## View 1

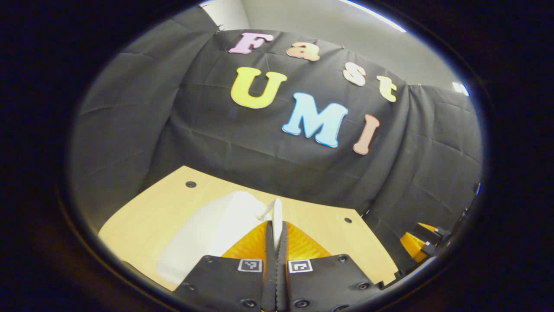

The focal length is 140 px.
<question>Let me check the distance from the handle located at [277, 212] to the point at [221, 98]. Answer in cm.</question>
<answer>98.5 centimeters</answer>
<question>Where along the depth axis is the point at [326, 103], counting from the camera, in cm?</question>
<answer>83.9 centimeters</answer>
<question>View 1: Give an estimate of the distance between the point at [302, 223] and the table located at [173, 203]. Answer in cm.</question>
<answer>61.0 centimeters</answer>
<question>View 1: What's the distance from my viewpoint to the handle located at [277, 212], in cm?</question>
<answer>14.2 centimeters</answer>
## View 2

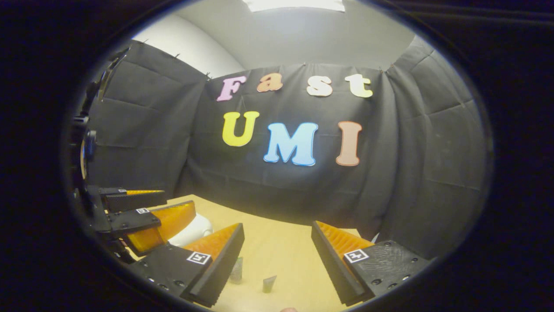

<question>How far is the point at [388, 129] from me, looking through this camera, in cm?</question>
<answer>66.7 centimeters</answer>
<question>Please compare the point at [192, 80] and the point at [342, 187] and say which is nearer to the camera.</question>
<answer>The point at [342, 187]</answer>
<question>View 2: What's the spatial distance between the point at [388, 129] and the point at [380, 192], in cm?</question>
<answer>44.7 centimeters</answer>
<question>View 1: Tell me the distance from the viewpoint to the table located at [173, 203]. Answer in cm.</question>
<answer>42.5 centimeters</answer>
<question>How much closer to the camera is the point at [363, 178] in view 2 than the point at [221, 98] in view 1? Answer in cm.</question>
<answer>14.0 centimeters</answer>
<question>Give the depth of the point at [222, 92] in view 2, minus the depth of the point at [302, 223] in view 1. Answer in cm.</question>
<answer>50.0 centimeters</answer>
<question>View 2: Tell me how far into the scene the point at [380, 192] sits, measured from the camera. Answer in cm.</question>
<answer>64.8 centimeters</answer>
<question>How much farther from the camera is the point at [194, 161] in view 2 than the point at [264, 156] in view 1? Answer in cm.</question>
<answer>15.5 centimeters</answer>
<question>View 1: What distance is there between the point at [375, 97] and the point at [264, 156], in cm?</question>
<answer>99.5 centimeters</answer>
